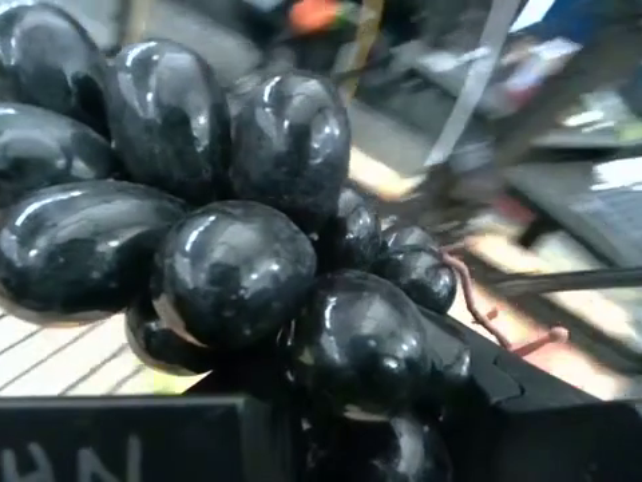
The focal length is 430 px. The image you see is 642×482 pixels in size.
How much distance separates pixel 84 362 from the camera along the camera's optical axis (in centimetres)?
37.2

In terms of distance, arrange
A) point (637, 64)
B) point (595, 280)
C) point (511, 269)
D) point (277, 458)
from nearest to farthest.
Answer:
point (277, 458), point (637, 64), point (595, 280), point (511, 269)

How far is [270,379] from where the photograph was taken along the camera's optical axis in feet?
0.211

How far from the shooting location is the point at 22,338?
0.366 m

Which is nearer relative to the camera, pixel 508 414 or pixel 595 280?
pixel 508 414

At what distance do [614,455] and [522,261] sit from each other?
0.868m

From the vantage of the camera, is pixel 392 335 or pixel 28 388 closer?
pixel 392 335

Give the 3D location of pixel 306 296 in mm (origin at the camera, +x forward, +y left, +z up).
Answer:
(72, 2, -9)

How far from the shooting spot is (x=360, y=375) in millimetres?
61

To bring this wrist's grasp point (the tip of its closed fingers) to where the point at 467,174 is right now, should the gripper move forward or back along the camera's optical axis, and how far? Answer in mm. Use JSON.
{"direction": "forward", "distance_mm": 480}

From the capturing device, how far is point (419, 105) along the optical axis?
230.0 cm

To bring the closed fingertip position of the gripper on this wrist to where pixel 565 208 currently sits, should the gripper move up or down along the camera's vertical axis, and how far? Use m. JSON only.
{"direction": "up", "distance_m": 0.091}

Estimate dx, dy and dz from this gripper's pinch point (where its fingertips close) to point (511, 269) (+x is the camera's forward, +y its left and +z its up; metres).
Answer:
(0.667, -0.333, -0.032)

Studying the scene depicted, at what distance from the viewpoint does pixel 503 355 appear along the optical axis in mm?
71

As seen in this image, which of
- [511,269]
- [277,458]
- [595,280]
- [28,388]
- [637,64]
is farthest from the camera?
[511,269]

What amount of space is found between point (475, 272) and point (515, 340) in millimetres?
131

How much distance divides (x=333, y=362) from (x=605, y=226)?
1.017 meters

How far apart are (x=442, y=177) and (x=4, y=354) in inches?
21.54

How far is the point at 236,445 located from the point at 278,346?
0.122 feet

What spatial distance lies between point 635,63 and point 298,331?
500 millimetres

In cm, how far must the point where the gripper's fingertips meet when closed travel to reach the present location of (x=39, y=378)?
34.8

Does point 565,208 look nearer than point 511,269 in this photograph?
No

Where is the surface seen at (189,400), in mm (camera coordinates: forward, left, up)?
(35, 11, -13)

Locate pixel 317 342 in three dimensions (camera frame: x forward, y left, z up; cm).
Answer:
(6.5, 0.1, -1.5)

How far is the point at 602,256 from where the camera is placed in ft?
2.881

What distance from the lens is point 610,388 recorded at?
614 mm

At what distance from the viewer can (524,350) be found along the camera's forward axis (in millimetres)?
609
